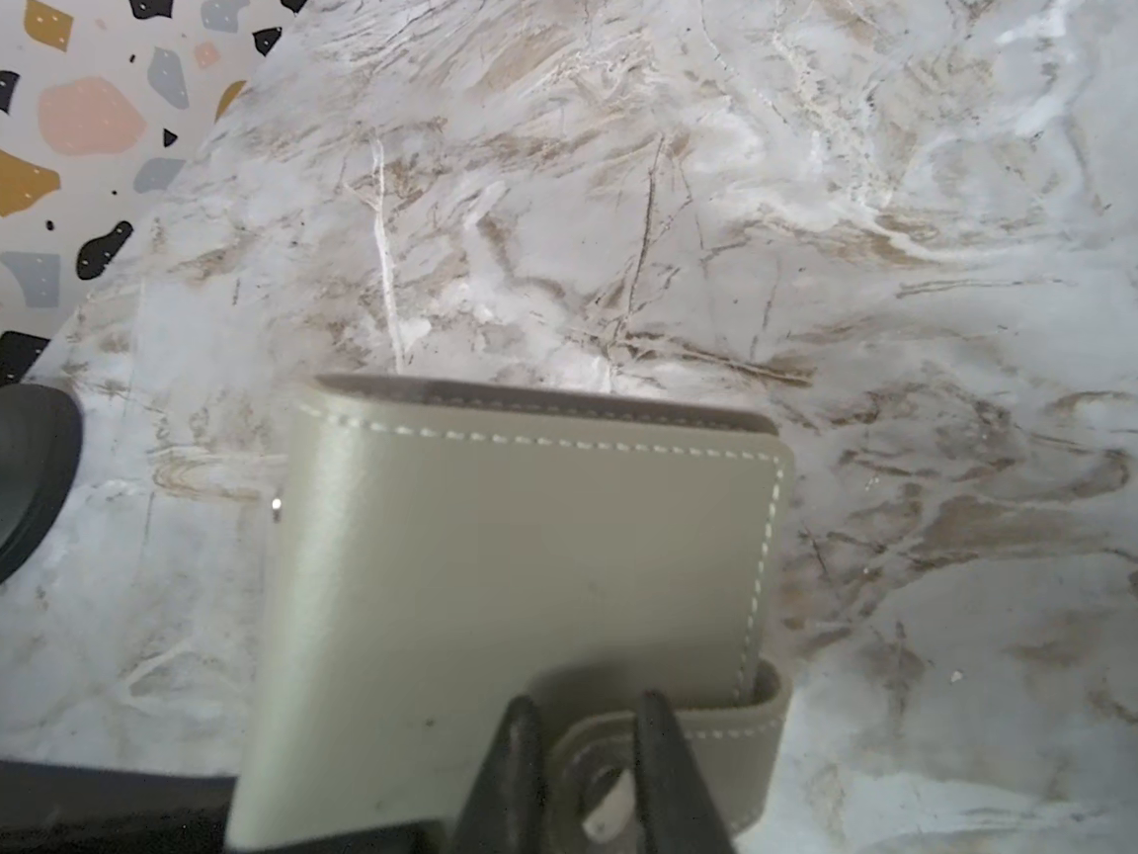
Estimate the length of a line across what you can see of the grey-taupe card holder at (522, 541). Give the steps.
Physical size ≈ 7.7 cm
Edge pixels: (263, 625), (788, 700)
Apparent size = √((788 - 263)² + (700 - 625)²) = 530 px
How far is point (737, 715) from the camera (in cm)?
10.0
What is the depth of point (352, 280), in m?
0.356
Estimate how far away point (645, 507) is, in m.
0.092
